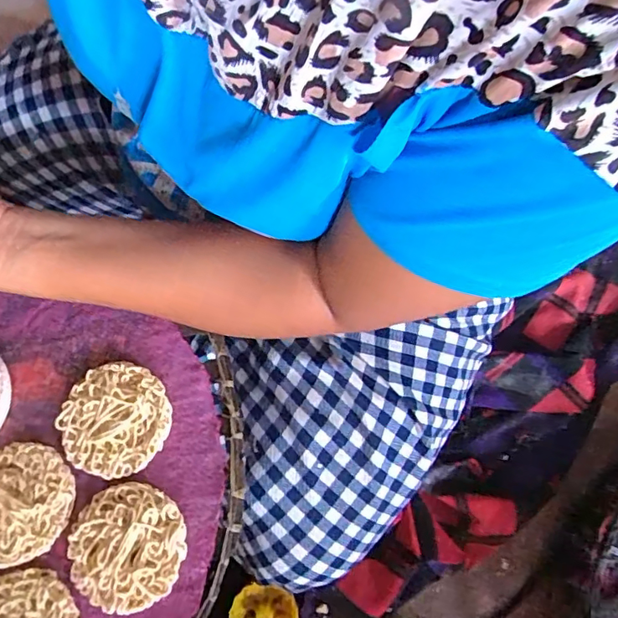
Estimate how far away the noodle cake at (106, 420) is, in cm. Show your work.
Edges: (113, 361), (113, 479)
True size ≈ 8.2 cm
Size in pixels = 479 - 361 = 118 px
Focal length ≈ 510 px
Distance from the camera = focal length · true size / size in pixels = 510 · 8.2 / 118 = 35.4 cm
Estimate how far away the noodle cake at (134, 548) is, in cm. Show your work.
Edges: (127, 482), (127, 616)
True size ≈ 8.7 cm
Size in pixels = 616 - 482 = 134 px
Distance from the camera = focal length · true size / size in pixels = 510 · 8.7 / 134 = 33.1 cm
